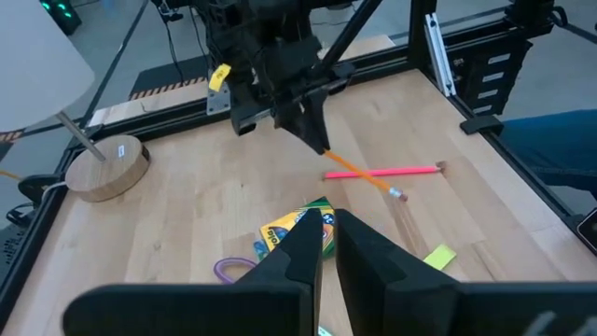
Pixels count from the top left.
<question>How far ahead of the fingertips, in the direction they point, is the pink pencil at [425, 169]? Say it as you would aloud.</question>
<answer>Three hundred nineteen millimetres.</answer>
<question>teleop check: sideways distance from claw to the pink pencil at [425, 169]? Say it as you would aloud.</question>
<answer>Right by one hundred seventy-one millimetres.</answer>
